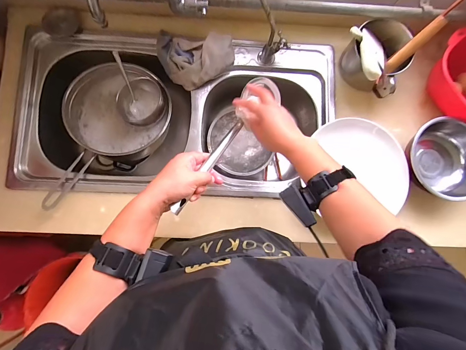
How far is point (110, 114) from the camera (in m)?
0.63
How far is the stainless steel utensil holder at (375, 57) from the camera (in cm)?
61.5
